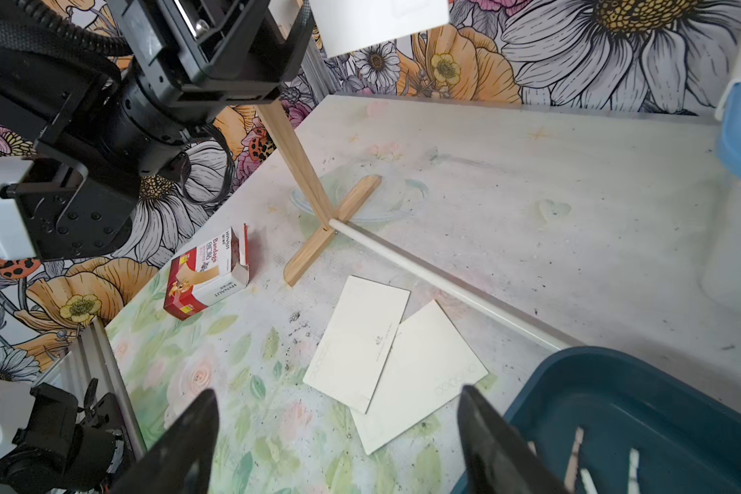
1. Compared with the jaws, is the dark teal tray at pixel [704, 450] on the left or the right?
right
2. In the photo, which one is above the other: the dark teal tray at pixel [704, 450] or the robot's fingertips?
the robot's fingertips
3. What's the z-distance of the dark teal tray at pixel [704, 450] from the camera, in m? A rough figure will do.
0.23 metres
